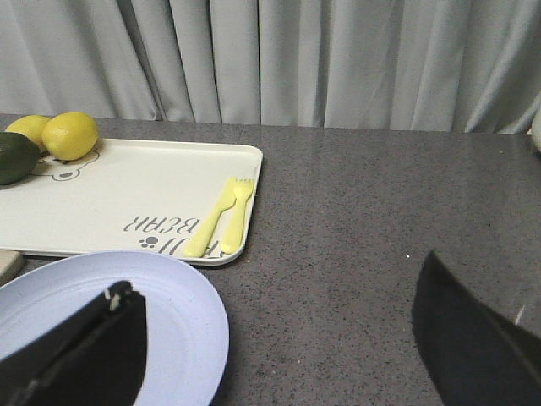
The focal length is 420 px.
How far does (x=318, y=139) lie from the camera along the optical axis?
0.694 m

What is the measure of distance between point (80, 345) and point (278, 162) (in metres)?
0.548

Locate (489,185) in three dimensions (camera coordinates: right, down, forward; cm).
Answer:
(30.1, -1.0, 56.9)

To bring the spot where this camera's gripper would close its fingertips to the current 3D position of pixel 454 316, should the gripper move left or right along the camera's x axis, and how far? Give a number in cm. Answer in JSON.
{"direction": "right", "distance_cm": 3.8}

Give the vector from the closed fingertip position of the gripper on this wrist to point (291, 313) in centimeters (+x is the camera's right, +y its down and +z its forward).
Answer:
(1.9, 7.9, 26.8)

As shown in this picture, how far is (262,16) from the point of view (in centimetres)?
63.3

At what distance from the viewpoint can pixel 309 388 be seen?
32.4 cm

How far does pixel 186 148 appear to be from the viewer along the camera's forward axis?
64.9cm

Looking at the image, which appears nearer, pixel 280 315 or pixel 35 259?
pixel 280 315

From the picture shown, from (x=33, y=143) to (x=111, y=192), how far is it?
131 mm

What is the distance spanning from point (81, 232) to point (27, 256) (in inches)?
2.29

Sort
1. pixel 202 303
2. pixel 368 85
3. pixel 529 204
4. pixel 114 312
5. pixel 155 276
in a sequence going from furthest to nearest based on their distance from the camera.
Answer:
pixel 368 85
pixel 529 204
pixel 155 276
pixel 202 303
pixel 114 312

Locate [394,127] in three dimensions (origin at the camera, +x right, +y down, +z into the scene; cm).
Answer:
(21.9, -11.4, 72.4)

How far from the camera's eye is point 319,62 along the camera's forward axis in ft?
2.184

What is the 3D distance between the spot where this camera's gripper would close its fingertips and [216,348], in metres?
0.233

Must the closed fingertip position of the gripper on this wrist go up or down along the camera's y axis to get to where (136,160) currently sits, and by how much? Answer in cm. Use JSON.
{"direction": "up", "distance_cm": 8.1}

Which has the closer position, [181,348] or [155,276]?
[181,348]

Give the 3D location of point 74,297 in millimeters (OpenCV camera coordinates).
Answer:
(-181, 97, 393)

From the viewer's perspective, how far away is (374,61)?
662mm

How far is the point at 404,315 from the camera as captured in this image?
38.2cm

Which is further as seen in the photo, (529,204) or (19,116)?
(19,116)

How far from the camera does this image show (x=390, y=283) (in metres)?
0.416

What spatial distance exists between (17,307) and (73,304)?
0.045 m

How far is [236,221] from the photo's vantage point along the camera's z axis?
19.27 inches

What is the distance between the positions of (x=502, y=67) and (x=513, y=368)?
692 millimetres

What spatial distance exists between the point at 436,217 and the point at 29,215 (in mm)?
493

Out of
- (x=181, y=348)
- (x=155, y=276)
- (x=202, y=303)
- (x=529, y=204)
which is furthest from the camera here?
(x=529, y=204)
